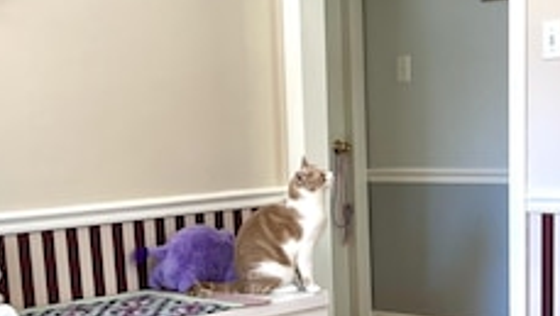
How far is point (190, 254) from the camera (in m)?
3.779
